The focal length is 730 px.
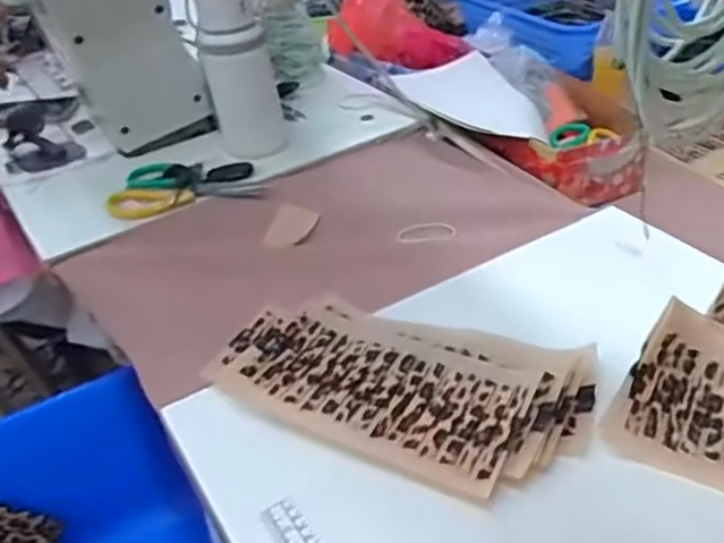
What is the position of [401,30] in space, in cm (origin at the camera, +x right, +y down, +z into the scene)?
(6.8, -39.9, 120.0)

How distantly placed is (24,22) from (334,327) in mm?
1217

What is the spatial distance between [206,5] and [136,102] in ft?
0.64

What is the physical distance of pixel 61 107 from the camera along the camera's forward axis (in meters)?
1.16

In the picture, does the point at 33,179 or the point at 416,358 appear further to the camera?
the point at 33,179

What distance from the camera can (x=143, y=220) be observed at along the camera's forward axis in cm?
90.5

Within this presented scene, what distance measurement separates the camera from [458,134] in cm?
101.2

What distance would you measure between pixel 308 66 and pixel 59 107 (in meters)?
0.37

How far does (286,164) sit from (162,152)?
0.20 meters

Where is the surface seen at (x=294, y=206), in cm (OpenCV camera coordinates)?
(-7.7, -7.8, 88.9)

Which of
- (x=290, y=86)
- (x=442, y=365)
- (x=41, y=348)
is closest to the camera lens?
(x=442, y=365)

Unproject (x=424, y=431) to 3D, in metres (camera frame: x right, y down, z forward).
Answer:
(0.049, 0.120, 0.557)

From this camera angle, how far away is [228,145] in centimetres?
103.0

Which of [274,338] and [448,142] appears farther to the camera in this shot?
[448,142]

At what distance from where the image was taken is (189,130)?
1.07 m

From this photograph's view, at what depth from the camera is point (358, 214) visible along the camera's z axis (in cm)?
86.8

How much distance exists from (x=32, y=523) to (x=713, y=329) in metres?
0.73

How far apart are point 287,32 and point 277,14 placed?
3.0cm

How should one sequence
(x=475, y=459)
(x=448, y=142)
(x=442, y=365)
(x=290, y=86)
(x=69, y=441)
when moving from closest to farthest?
(x=475, y=459)
(x=442, y=365)
(x=69, y=441)
(x=448, y=142)
(x=290, y=86)

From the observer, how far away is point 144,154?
1050 mm

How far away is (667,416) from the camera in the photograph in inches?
20.92

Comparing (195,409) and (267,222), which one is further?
(267,222)

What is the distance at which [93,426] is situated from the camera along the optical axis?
34.13 inches
